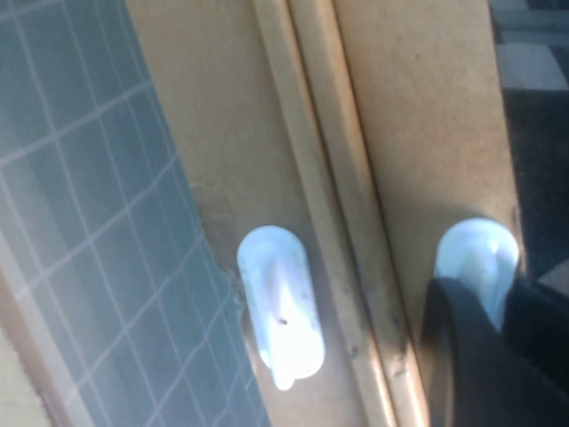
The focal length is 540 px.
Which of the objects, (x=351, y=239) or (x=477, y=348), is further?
(x=351, y=239)

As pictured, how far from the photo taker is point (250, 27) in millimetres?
109

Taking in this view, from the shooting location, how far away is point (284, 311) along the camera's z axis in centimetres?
12.7

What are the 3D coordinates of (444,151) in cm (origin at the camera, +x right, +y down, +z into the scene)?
(3.3, -1.4, 10.7)

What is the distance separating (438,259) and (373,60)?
0.043m

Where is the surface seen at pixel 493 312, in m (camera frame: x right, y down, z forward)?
(0.044, 0.019, 0.110)

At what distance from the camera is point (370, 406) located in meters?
0.135

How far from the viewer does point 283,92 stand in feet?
0.359

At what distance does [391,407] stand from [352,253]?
0.141 feet

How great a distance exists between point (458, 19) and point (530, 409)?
6.8cm

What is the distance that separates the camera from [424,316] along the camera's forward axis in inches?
4.63

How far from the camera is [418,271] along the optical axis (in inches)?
4.66

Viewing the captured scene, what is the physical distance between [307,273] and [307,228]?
0.011m

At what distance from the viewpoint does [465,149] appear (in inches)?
4.17

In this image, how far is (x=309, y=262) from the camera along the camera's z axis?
4.99 inches

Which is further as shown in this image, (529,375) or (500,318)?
(500,318)

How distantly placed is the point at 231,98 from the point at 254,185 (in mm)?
20

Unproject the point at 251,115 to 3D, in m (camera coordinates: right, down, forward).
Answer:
(-0.006, -0.022, 0.115)

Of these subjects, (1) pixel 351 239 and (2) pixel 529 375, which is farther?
(1) pixel 351 239

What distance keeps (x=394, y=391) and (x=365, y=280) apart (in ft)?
0.103

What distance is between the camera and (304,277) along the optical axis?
0.126 metres
